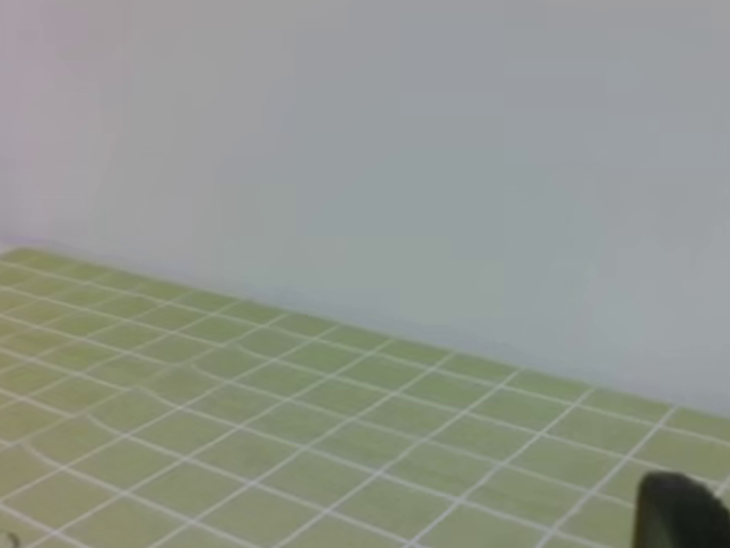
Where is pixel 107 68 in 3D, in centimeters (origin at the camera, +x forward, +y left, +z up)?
(76.1, 19.3, 15.3)

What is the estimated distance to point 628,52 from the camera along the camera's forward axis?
1.685 feet

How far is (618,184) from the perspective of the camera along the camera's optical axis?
538mm

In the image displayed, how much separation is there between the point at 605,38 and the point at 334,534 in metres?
0.287

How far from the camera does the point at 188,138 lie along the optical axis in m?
0.730

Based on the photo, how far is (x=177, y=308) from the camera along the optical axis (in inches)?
28.39

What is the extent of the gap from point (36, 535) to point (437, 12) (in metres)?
0.352

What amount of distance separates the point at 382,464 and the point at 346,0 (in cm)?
28.6

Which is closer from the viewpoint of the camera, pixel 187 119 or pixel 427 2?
pixel 427 2

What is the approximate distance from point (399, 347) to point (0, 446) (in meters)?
0.246

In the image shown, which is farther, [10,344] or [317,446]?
[10,344]

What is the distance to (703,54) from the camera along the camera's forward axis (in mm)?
492

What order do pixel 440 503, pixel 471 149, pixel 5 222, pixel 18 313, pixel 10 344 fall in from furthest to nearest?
pixel 5 222
pixel 18 313
pixel 10 344
pixel 471 149
pixel 440 503

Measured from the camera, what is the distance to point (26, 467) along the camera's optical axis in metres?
0.504

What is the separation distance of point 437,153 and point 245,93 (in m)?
0.156

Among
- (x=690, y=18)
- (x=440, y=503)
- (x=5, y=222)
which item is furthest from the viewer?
(x=5, y=222)

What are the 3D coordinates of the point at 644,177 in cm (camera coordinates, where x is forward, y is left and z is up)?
(52.8, -14.8, 5.1)

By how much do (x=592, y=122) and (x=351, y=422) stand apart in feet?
0.682

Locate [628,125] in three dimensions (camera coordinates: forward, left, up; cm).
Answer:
(52.5, -13.8, 7.8)

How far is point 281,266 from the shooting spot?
2.330 ft

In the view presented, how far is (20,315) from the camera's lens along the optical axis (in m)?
0.726

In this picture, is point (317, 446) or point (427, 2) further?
point (427, 2)

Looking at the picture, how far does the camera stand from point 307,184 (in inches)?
26.50
